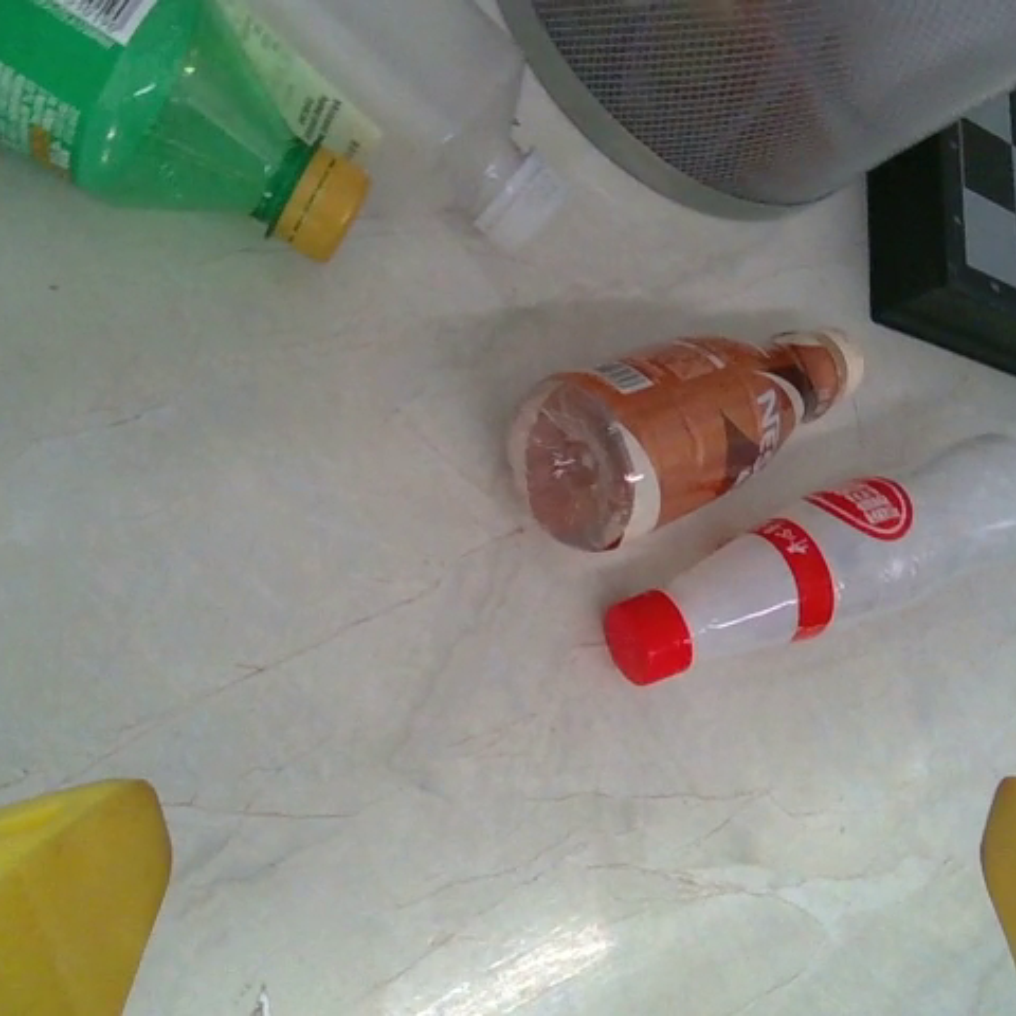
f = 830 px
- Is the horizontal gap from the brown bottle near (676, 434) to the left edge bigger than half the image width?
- Yes
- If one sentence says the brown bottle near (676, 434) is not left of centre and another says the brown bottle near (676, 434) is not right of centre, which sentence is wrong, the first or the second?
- The second
